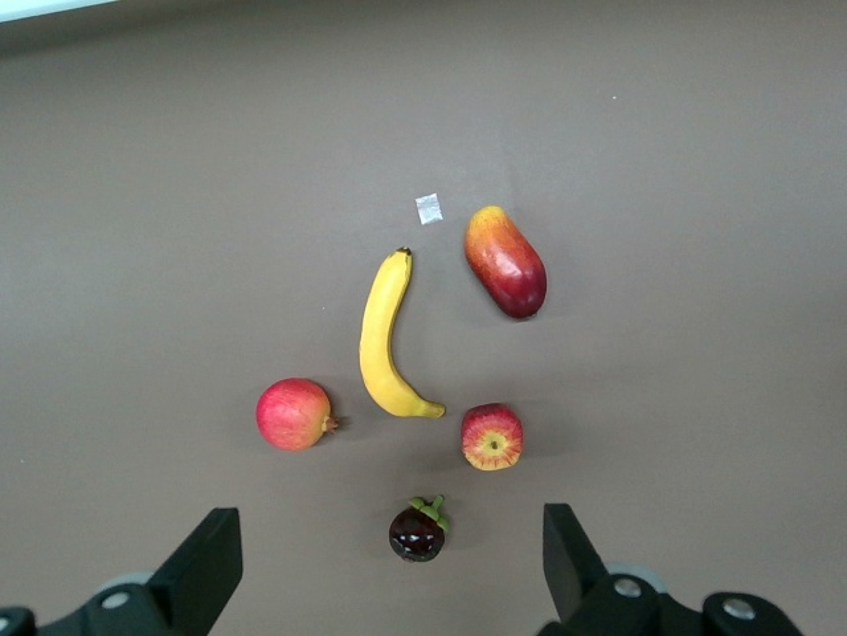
fingers to the oblong red-and-yellow fruit seen at (504, 261) forward along the tool axis ... 35.5 cm
sideways offset of the apple seen at (492, 429) from fingertips ... Right by 7.6 cm
the banana distance from fingertips ... 39.1 cm
TCP vertical move in camera frame for the oblong red-and-yellow fruit seen at (504, 261) ... Up
estimated depth of the apple seen at (492, 429) ... 52.1 cm
the oblong red-and-yellow fruit seen at (504, 261) lateral position vs fingertips ... Right by 8.6 cm
